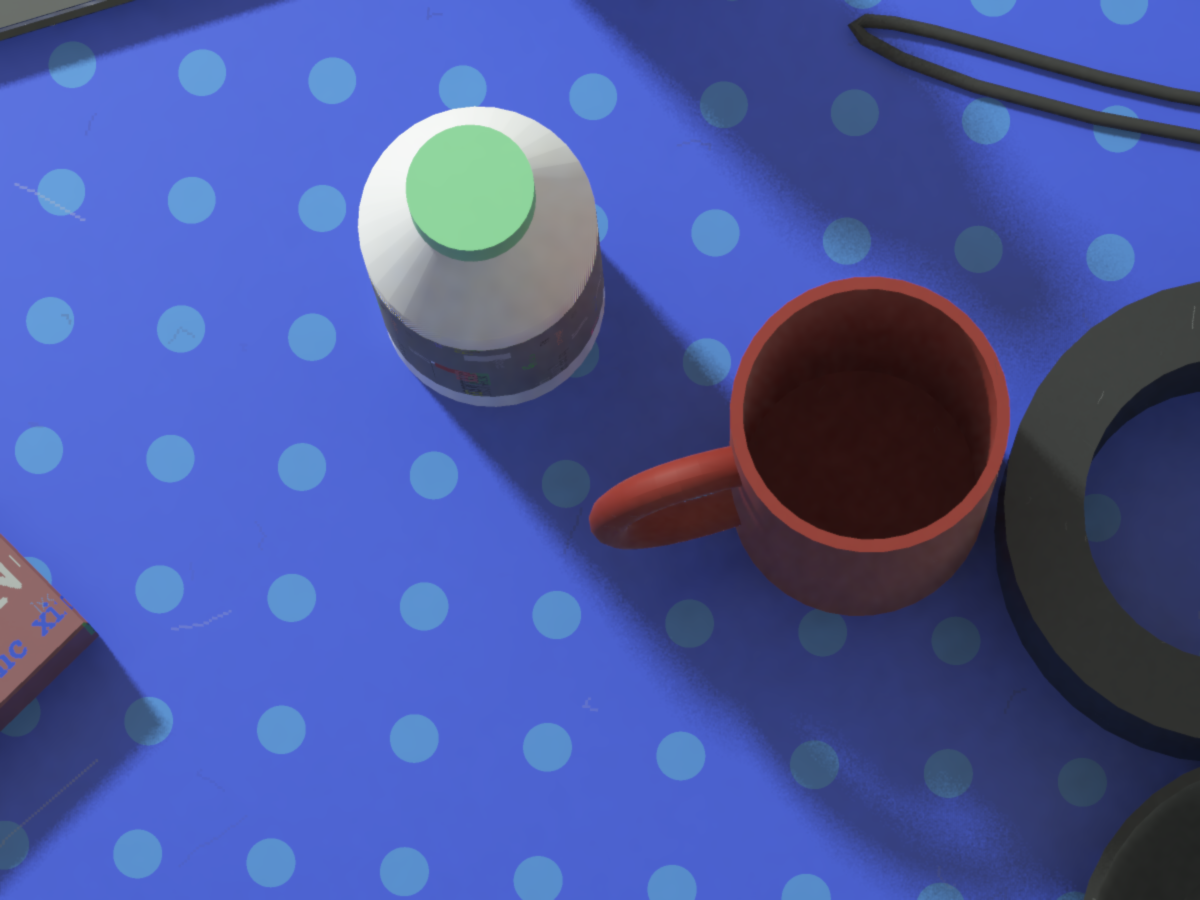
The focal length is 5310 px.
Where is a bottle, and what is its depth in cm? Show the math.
Location: (484, 255)
Edge pixels: (374, 290), (597, 223)
Size in pixels = √((597 - 374)² + (290 - 223)²) = 233 px
Real size ≈ 5.6 cm
Depth = focal length · real size / size in pixels = 5310 · 5.6 / 233 = 127.6 cm
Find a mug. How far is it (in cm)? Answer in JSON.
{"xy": [841, 451], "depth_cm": 135.2}
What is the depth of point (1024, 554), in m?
1.303
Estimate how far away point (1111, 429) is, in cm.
133.7
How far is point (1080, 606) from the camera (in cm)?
130.0
